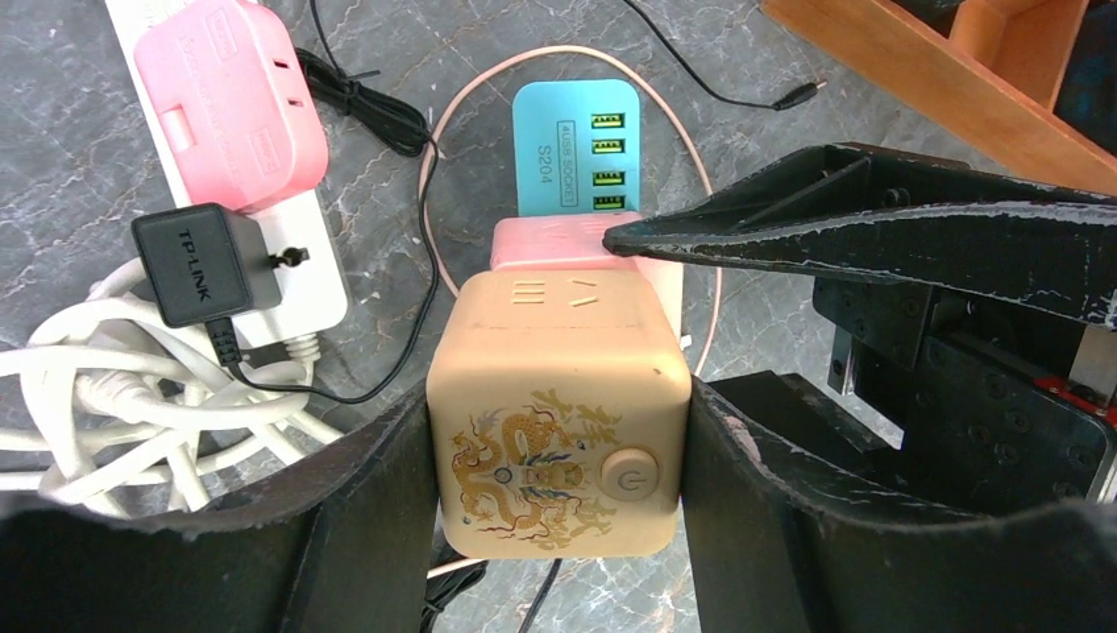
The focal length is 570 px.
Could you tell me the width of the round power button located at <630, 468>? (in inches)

Best guess: 0.5 in.

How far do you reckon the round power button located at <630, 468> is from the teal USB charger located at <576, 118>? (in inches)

5.6 in or so.

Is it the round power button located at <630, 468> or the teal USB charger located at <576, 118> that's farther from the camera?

The teal USB charger is the farther one.

